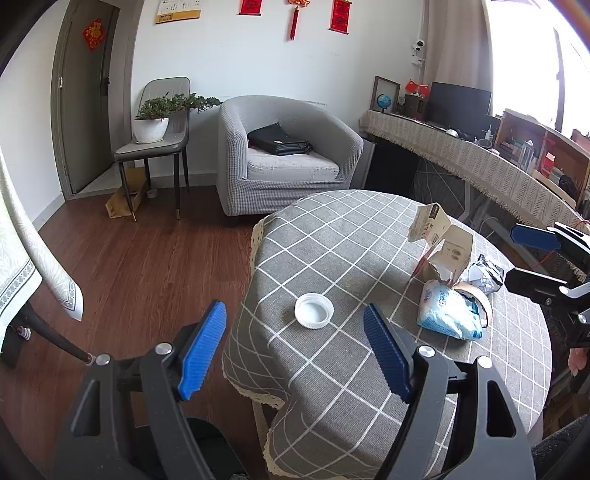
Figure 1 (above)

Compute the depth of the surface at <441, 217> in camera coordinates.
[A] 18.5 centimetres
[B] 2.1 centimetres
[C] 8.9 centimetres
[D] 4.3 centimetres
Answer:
A
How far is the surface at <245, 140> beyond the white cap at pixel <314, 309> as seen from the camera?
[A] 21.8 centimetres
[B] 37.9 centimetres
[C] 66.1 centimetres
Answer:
C
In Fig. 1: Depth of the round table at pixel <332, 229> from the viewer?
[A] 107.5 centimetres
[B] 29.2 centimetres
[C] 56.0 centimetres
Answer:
B
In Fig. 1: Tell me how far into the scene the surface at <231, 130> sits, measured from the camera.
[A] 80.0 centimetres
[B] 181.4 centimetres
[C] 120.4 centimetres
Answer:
A
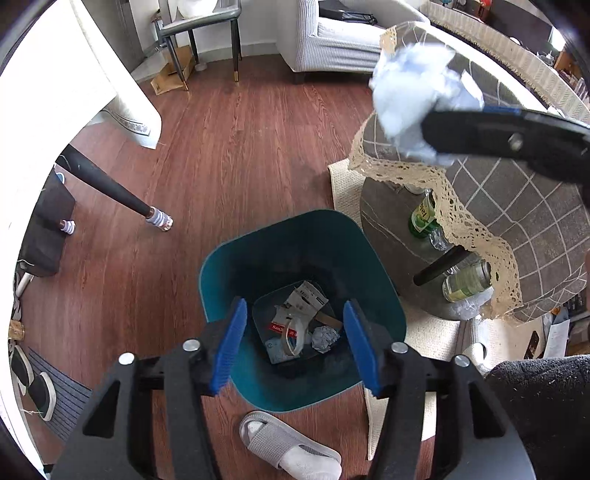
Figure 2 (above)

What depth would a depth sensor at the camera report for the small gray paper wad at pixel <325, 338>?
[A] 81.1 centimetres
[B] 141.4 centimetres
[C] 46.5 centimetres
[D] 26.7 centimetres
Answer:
C
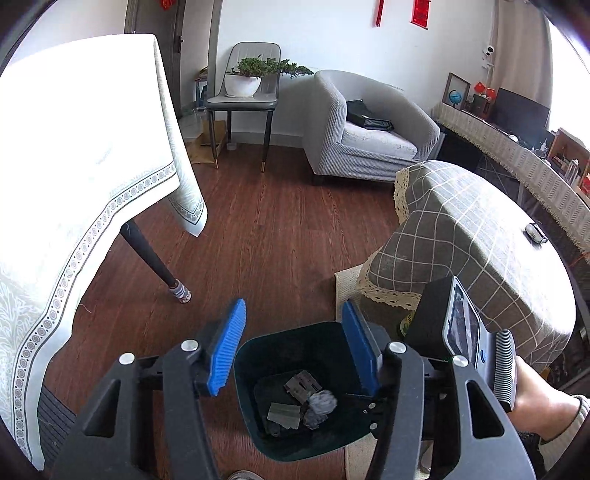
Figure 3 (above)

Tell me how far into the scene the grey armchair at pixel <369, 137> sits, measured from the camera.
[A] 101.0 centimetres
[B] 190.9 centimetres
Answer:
A
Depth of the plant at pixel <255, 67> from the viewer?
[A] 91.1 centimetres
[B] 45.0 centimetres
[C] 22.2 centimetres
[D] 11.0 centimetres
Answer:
A
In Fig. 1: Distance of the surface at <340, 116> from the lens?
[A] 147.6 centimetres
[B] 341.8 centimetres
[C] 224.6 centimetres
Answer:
A
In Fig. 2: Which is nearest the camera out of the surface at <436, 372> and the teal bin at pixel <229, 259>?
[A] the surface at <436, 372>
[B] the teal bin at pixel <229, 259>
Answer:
A
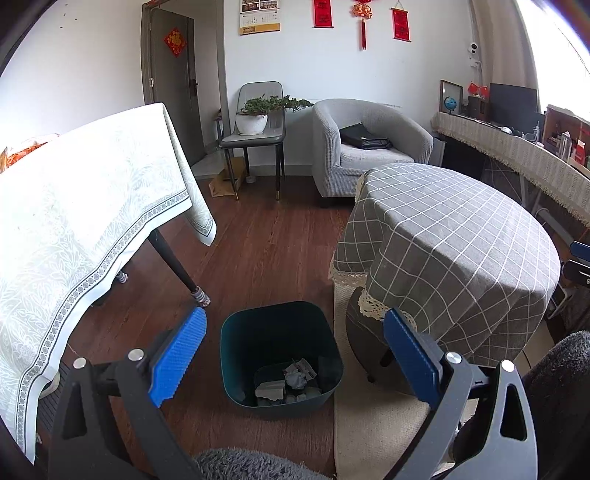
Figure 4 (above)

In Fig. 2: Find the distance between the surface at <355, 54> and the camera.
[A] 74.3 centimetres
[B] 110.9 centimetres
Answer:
A
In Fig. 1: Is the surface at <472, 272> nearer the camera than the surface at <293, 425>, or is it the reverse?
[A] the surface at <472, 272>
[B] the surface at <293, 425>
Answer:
B
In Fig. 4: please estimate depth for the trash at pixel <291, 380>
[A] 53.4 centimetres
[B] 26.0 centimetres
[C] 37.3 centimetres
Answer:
A
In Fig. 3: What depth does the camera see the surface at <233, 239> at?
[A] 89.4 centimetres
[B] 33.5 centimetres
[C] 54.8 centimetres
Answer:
A
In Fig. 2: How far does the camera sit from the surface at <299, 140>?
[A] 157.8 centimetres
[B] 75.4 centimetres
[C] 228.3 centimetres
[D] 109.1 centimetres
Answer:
B
